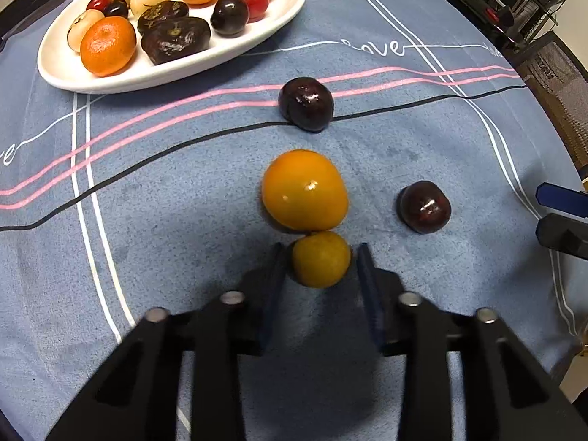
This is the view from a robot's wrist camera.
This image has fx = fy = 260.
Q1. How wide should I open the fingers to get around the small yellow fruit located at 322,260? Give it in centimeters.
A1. approx. 2.7 centimetres

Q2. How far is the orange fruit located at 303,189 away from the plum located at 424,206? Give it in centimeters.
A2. approx. 7.2 centimetres

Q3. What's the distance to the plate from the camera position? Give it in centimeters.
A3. approx. 14.5 centimetres

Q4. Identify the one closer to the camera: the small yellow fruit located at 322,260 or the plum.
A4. the small yellow fruit

